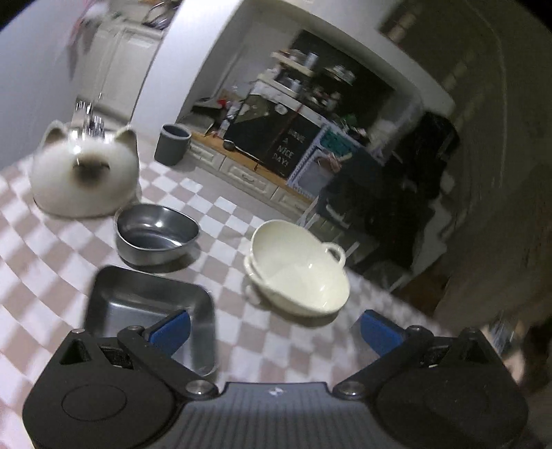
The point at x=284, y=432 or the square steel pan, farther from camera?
the square steel pan

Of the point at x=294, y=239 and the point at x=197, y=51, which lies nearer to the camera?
the point at x=294, y=239

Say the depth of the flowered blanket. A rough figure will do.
not found

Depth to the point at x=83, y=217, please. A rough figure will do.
approximately 0.28 m

